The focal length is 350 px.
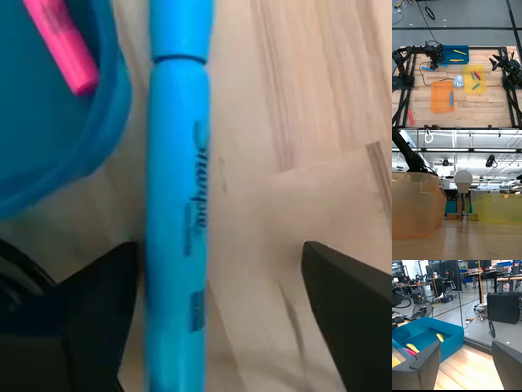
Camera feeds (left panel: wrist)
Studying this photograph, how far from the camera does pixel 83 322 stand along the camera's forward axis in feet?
0.212

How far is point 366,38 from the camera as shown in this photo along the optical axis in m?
0.103

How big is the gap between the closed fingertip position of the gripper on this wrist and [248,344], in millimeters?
28

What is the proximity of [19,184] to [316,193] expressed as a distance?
8.6 centimetres

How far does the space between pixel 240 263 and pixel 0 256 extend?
7.0cm

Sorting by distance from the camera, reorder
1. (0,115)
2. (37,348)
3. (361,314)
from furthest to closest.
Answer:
(0,115) > (361,314) > (37,348)

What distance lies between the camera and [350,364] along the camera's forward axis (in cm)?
8.2

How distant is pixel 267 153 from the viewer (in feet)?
0.343

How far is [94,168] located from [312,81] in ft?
0.221

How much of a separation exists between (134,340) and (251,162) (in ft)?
0.209

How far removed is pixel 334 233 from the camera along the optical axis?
109 millimetres

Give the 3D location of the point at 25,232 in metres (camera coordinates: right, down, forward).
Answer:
(-0.049, 0.011, 0.101)

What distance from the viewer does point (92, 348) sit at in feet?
0.227

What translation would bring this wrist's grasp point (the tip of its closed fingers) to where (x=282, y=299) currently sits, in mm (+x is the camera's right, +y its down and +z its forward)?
(19, 13, 1)

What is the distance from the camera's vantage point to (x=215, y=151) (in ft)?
0.337

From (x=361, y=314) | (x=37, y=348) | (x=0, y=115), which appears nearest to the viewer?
(x=37, y=348)

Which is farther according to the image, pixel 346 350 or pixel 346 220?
pixel 346 220

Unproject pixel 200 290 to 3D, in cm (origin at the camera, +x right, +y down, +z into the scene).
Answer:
(0.1, 2.4, 8.9)

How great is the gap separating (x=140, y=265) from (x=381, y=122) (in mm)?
84

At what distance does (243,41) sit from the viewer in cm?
10.0

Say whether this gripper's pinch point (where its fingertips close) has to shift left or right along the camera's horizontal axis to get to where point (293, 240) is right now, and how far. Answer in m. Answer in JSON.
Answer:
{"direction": "right", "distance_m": 0.021}

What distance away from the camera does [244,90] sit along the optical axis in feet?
0.333

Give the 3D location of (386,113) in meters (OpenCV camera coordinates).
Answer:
(0.057, -0.025, 0.106)

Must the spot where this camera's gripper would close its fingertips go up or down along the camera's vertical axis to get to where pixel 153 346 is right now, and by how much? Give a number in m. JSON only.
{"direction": "down", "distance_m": 0.018}

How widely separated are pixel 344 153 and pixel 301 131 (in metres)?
0.015

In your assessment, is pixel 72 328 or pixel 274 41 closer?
pixel 72 328
